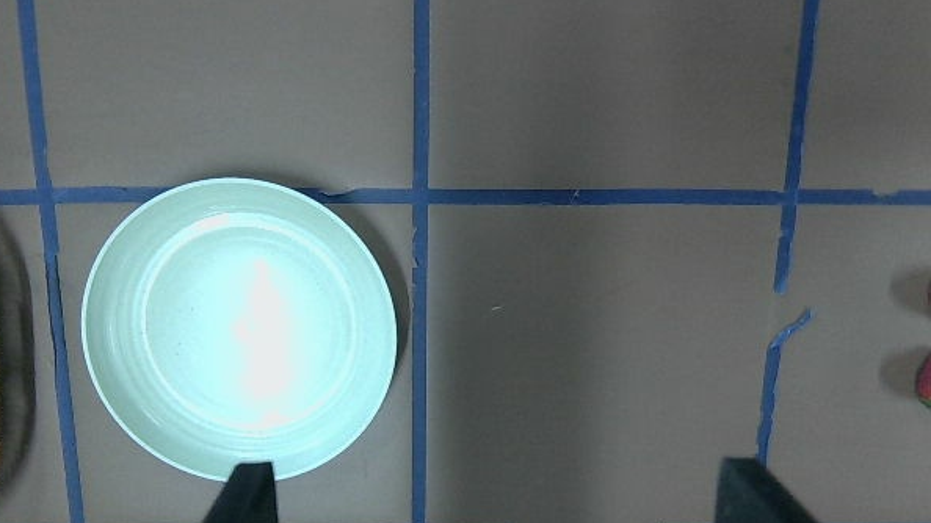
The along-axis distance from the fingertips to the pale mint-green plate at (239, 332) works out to 30.8 cm.
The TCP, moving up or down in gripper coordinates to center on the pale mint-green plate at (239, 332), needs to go 4.6 cm down.
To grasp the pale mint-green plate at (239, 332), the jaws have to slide left.
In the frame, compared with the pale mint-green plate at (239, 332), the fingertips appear lower.
